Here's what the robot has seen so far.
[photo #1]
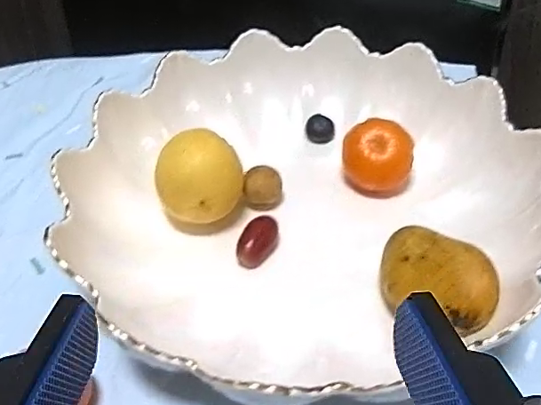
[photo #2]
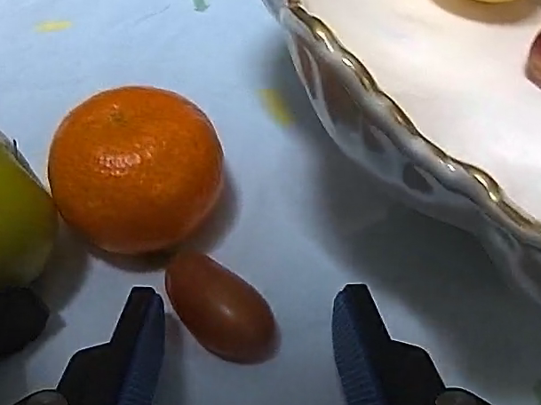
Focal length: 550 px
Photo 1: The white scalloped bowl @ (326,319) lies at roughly 0.281 m from the camera.
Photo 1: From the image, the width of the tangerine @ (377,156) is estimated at 0.045 m.
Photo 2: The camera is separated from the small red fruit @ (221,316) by 0.120 m.
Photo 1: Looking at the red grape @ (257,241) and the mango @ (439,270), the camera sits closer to the mango.
